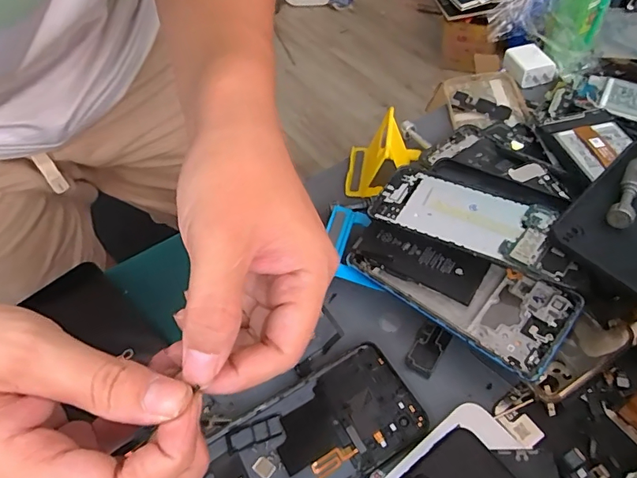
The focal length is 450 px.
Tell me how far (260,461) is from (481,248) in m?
0.204

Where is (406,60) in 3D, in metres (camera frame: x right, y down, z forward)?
(0.392, -0.791, 1.985)

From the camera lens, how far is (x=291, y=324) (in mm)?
217

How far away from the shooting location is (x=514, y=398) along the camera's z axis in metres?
0.298

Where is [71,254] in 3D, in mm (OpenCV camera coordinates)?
(-279, 17, 544)

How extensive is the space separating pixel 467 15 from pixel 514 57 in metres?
1.275

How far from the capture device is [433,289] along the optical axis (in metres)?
0.331

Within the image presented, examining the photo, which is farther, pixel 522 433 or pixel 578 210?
pixel 578 210

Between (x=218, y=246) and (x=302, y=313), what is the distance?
0.174 feet

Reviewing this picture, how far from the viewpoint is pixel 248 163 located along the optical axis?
0.219 metres

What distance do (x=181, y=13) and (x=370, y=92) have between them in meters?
1.609

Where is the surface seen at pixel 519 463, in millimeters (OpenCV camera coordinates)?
(118, 131, 256)

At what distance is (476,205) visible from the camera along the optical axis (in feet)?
1.142

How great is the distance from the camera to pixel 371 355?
1.068 ft

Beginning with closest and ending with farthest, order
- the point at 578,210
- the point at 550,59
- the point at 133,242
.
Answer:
1. the point at 578,210
2. the point at 550,59
3. the point at 133,242

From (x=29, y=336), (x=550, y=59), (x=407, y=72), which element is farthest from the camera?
(x=407, y=72)

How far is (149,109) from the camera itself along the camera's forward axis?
1.635ft

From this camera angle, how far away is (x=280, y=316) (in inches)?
8.65

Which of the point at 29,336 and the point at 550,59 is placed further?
the point at 550,59

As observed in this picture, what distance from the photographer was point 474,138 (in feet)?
1.467

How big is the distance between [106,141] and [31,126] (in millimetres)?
80

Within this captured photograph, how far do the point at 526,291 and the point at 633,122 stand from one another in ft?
0.749

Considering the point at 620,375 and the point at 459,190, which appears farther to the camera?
the point at 459,190
